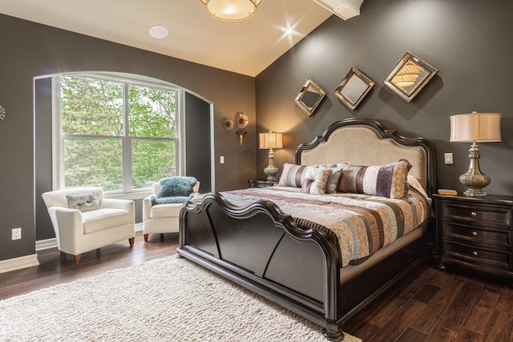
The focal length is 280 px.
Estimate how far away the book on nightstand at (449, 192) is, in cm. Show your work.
Edges: (437, 191), (457, 192)
True size ≈ 21.1 cm
Size in pixels = √((457 − 437)² + (192 − 191)²) = 20 px
Depth = focal length × true size / size in pixels = 280 × 21.1 / 20 = 295.4 cm
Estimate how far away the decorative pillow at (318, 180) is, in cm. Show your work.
Edges: (319, 167), (319, 194)
True size ≈ 30.8 cm
Size in pixels = 194 − 167 = 27 px
Depth = focal length × true size / size in pixels = 280 × 30.8 / 27 = 319.4 cm
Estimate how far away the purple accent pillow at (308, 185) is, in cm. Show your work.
Edges: (309, 179), (304, 192)
True size ≈ 16.9 cm
Size in pixels = √((309 − 304)² + (192 − 179)²) = 14 px
Depth = focal length × true size / size in pixels = 280 × 16.9 / 14 = 338.0 cm
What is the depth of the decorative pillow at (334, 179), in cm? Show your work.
Edges: (337, 167), (329, 193)
True size ≈ 30.8 cm
Size in pixels = √((337 − 329)² + (193 − 167)²) = 27 px
Depth = focal length × true size / size in pixels = 280 × 30.8 / 27 = 319.4 cm
